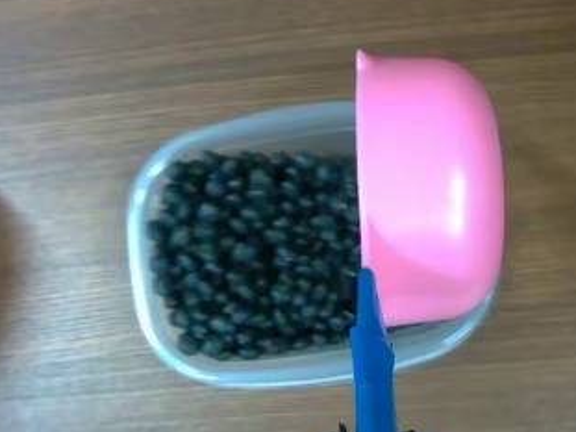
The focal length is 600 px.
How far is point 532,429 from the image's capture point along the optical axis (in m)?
0.299

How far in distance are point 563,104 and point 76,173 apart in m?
0.283

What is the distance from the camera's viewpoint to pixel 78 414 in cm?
34.9

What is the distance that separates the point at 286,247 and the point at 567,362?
16.4 cm

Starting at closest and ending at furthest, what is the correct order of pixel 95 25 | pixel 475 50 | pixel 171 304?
pixel 171 304 → pixel 475 50 → pixel 95 25

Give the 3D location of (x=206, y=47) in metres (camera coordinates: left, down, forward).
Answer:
(0.046, -0.099, 0.370)

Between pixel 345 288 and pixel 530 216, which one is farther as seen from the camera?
pixel 530 216

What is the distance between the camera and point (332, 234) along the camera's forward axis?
0.295 metres

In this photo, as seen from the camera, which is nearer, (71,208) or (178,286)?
(178,286)

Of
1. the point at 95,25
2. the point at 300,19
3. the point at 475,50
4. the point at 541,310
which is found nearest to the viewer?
the point at 541,310

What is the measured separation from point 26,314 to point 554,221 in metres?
0.301

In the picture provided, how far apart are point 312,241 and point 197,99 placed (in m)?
0.127

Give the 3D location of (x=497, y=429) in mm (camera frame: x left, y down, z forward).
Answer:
(-112, 114, 302)

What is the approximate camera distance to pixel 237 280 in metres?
0.276

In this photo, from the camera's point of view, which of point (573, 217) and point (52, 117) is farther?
point (52, 117)

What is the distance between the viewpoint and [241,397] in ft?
1.091

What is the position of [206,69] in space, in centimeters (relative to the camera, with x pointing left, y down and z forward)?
(4.5, -8.5, 36.8)

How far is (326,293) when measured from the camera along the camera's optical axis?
28.5 cm

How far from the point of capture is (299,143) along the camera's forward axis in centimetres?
28.6

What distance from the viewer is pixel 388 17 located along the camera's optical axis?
13.86 inches

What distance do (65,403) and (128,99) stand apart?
0.176 metres

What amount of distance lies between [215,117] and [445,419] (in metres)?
0.214

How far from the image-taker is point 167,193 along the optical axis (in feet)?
0.923
